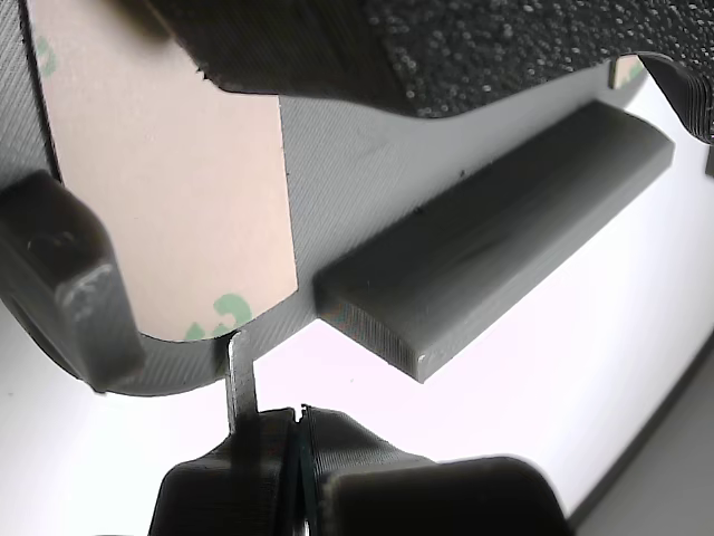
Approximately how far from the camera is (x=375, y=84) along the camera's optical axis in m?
0.062

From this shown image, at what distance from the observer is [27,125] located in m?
0.070

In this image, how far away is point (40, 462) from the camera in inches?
6.29

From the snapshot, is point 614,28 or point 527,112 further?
point 527,112

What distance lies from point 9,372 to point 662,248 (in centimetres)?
41.0

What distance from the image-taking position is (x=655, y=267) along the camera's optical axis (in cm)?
46.2

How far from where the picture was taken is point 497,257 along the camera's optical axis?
12.2 centimetres

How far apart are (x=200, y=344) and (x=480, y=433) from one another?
0.262 m

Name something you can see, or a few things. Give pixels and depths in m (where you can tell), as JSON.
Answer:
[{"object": "tan protective film", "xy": [169, 190]}, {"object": "post", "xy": [67, 290], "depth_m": 0.058}, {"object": "raised bar", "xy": [502, 235], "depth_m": 0.126}]

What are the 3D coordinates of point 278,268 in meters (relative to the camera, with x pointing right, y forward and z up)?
(-0.013, 0.108, 0.002)

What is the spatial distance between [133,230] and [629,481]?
73.0 cm

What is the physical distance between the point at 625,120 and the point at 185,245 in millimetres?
108

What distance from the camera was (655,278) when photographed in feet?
1.555

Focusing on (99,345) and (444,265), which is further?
(444,265)

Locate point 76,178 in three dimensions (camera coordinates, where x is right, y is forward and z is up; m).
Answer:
(-0.031, 0.076, 0.012)

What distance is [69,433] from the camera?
0.163 m

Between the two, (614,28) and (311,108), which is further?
(311,108)

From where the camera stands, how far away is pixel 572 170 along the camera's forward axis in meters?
0.141
